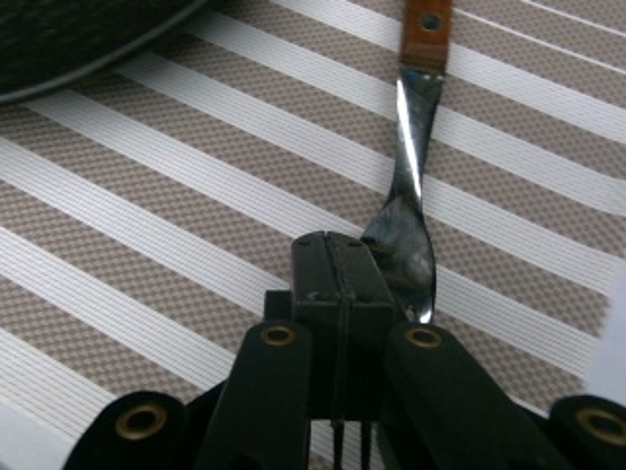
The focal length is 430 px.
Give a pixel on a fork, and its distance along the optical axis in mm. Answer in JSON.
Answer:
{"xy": [405, 235], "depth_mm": 98}

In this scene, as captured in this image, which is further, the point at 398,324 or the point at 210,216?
the point at 210,216

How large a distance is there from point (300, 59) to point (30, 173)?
0.089 m

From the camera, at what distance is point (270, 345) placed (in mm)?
66

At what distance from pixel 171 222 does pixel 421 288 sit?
0.069m

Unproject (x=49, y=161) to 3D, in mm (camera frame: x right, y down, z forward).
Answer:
(-79, -22, 121)

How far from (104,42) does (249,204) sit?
0.188 ft

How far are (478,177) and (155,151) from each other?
3.71 inches

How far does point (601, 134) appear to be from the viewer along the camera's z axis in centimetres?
12.9

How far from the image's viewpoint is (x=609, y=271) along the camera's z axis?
0.118 meters

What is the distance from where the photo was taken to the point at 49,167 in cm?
12.1

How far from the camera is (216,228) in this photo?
0.118 meters

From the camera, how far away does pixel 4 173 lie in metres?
0.119

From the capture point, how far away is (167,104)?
0.128m

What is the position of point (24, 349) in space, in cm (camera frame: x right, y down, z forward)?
(-7.7, 3.0, 10.7)

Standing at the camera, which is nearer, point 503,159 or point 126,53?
point 126,53

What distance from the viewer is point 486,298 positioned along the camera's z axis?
0.376ft

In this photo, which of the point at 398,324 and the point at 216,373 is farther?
the point at 216,373
